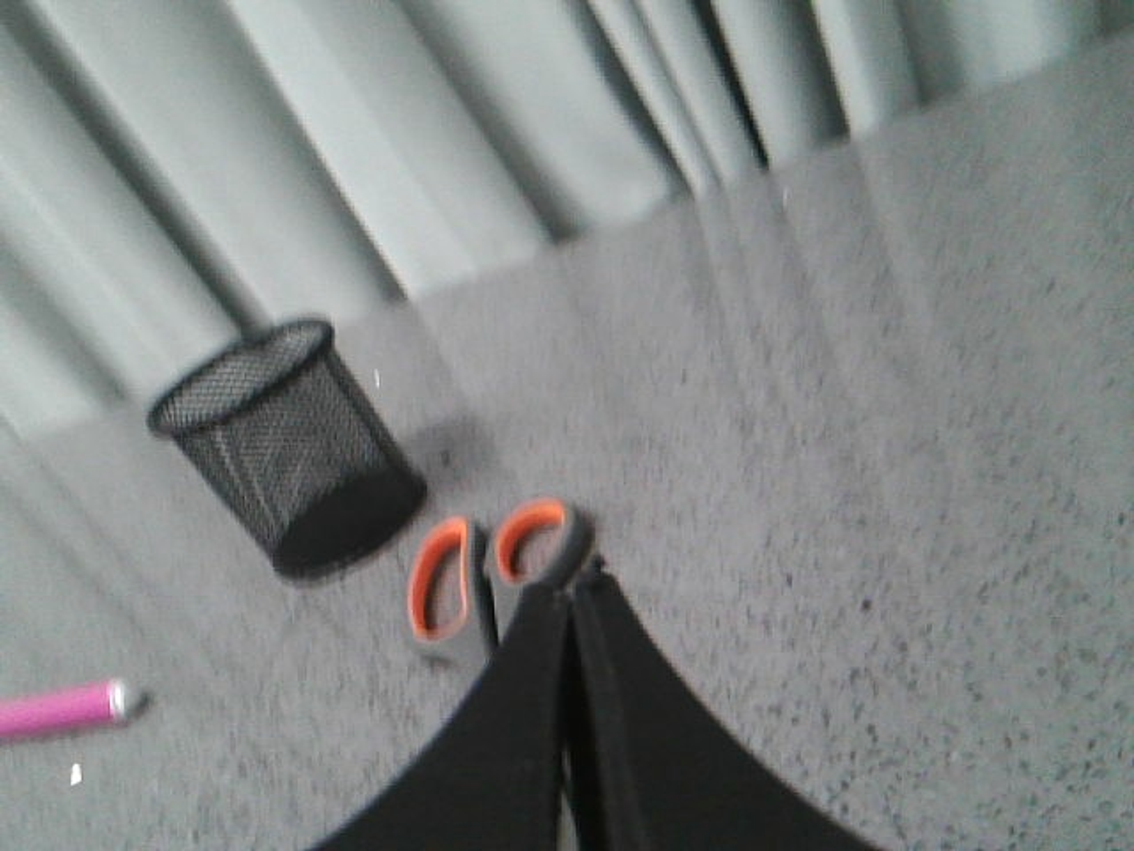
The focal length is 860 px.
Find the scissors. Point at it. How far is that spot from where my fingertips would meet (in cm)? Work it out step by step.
Where the fingertips would meet: pixel (578, 643), depth ≈ 11.7 cm
Scissors: pixel (463, 612), depth ≈ 32.1 cm
Forward = object depth - fingertip depth = 32.1 - 11.7 = 20.4 cm
Right of the fingertips ≈ -4.1 cm
Down from the fingertips ≈ 4.4 cm
Straight-line distance = √(forward² + right² + down²) = √(20.4² + (-4.1)² + 4.4²) = 21.3 cm
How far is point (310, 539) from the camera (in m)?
0.395
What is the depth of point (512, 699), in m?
0.082
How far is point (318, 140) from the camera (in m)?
0.651
